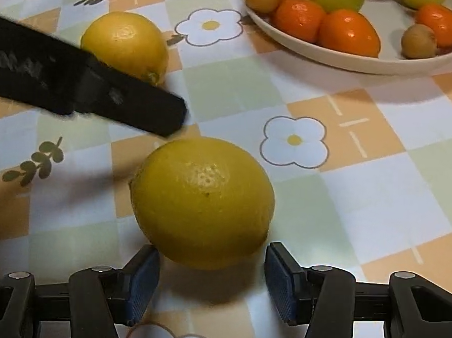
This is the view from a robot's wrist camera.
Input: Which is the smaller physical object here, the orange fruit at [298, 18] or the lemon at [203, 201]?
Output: The orange fruit.
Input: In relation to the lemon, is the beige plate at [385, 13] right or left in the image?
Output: Right.
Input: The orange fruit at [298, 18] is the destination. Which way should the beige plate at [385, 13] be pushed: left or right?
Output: Left.
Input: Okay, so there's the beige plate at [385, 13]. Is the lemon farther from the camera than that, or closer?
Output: Closer.
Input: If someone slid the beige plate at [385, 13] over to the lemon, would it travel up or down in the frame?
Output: Down.
